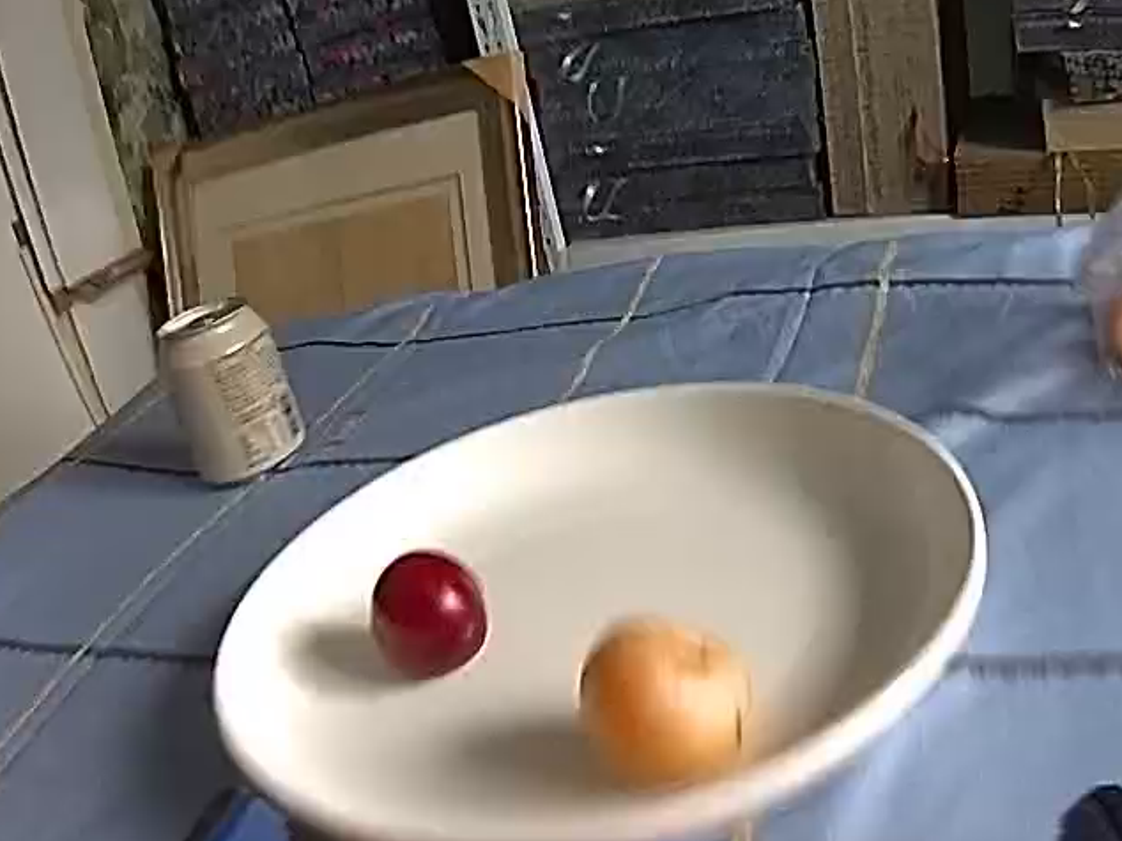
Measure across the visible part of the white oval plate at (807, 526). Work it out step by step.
Real span ≈ 24.3 cm
Edge pixels: (216, 717), (985, 537)
Span in pixels = √((985 − 216)² + (717 − 537)²) = 790 px
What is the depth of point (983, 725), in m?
0.304
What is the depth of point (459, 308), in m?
0.731
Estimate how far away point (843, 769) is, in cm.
30.1
